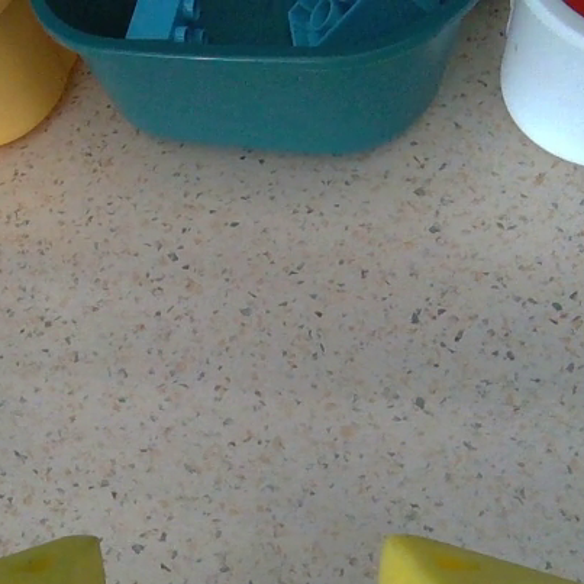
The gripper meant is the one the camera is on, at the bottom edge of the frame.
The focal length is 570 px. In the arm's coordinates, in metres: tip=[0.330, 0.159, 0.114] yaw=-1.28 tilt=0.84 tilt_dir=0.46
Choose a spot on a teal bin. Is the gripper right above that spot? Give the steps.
Teal bin: pixel (244, 90)
Spot straight below the gripper: (296, 566)
Offset right in the picture ≈ -0.006 m
Offset up in the picture ≈ 0.149 m
Picture right, in the arm's axes = (cos(yaw), sin(yaw)) = (cos(-1.28), sin(-1.28)) = (0.287, -0.958)
Picture up, in the arm's axes = (-sin(yaw), cos(yaw)) = (0.958, 0.287)
Move = offset right × picture right + offset up × picture up = -0.006 × (0.287, -0.958) + 0.149 × (0.958, 0.287) = (0.141, 0.049) m
Target = tip + move = (0.330, 0.159) + (0.141, 0.049) = (0.471, 0.208) m
Distance to move = √(0.141² + 0.049²) = 0.149 m
Lined up (within 0.02 m)? 0.149 ≥ 0.02, so no
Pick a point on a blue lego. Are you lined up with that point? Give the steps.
Blue lego: pixel (178, 25)
Spot straight below the gripper: (296, 566)
Offset right in the picture ≈ -0.036 m
Offset up in the picture ≈ 0.209 m
Picture right, in the arm's axes = (cos(yaw), sin(yaw)) = (cos(-1.28), sin(-1.28)) = (0.287, -0.958)
Picture up, in the arm's axes = (-sin(yaw), cos(yaw)) = (0.958, 0.287)
Move = offset right × picture right + offset up × picture up = -0.036 × (0.287, -0.958) + 0.209 × (0.958, 0.287) = (0.190, 0.094) m
Target = tip + move = (0.330, 0.159) + (0.190, 0.094) = (0.520, 0.253) m
Distance to move = √(0.190² + 0.094²) = 0.212 m
Lined up (within 0.02 m)? 0.212 ≥ 0.02, so no
